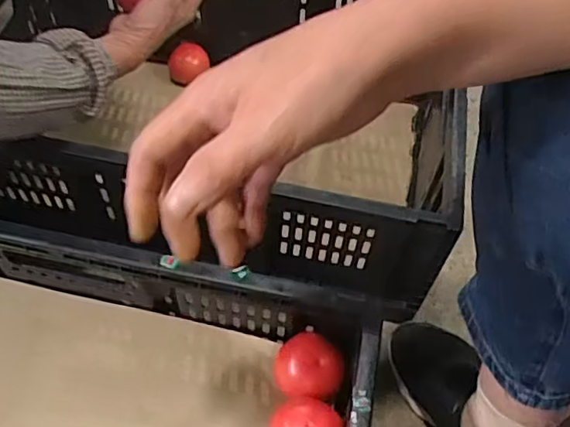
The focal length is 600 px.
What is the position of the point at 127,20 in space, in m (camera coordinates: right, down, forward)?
(-0.164, -0.201, 0.619)

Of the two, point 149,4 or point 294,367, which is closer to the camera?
point 294,367

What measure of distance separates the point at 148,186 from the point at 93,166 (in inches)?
13.83

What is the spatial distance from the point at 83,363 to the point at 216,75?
15.82 inches

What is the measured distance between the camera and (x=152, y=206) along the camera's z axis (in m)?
0.292

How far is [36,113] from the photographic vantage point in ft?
1.785

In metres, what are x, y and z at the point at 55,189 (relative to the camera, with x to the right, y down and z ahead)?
(-0.267, -0.027, 0.692)

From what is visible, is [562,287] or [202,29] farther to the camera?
[202,29]

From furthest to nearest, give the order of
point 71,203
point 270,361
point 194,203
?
1. point 71,203
2. point 270,361
3. point 194,203

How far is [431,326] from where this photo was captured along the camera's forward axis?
0.729 m

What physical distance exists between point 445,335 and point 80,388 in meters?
0.413

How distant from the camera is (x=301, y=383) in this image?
0.534 meters

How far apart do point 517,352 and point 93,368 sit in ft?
1.249

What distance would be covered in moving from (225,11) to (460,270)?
1.678ft

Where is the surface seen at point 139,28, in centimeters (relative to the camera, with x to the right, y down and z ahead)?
(-14.9, -19.1, 61.3)

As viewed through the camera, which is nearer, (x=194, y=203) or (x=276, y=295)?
(x=194, y=203)

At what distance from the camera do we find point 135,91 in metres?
0.944

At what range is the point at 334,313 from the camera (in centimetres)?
52.8

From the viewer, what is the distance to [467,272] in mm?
811

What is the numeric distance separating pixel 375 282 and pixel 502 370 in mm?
221

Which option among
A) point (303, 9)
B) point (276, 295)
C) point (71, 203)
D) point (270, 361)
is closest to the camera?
point (276, 295)

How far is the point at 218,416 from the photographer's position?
545mm

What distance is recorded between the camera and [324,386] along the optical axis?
533 millimetres
